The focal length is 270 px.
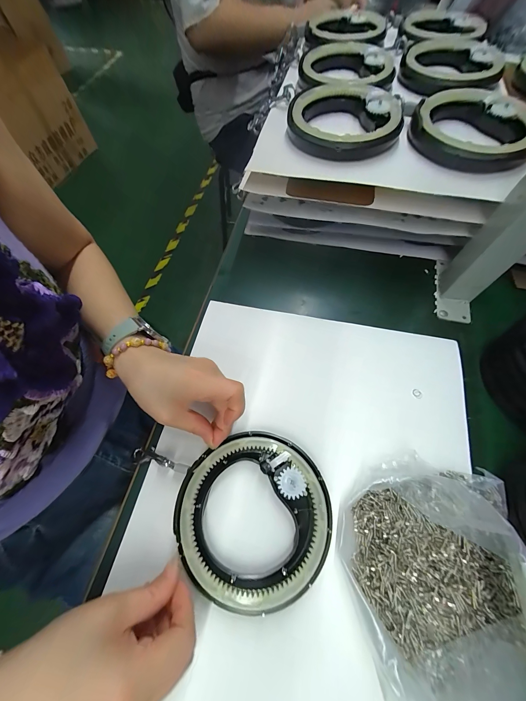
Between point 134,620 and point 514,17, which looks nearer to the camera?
point 134,620

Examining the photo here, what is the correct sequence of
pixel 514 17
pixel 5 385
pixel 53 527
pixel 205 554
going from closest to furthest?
pixel 5 385, pixel 205 554, pixel 53 527, pixel 514 17

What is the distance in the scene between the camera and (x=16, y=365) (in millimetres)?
159

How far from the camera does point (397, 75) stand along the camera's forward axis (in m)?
0.38

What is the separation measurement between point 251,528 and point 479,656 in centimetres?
18.0

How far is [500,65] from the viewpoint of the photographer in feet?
1.13

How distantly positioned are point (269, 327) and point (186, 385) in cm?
15.4

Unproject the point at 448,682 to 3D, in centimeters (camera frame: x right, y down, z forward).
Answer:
(12.6, 22.6, 18.1)

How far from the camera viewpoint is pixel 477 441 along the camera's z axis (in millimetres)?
311

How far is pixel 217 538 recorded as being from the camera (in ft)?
0.78

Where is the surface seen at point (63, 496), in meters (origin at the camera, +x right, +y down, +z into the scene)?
(-0.228, 0.168, 0.304)

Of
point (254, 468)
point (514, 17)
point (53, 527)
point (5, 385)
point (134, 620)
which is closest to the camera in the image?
point (5, 385)

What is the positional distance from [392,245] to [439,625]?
0.39 meters

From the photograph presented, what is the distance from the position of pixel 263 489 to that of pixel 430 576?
146 mm

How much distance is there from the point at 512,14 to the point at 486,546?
1.04 metres

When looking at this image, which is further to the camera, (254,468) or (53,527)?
(53,527)

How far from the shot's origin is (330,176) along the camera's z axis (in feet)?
0.94

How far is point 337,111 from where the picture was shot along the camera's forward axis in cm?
34.3

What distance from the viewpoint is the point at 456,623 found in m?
0.20

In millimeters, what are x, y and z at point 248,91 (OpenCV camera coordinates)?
(-40, -738, 757)

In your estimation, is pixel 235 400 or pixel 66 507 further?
pixel 66 507

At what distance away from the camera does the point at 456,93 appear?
31.1cm

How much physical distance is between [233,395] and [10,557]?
1.063 ft
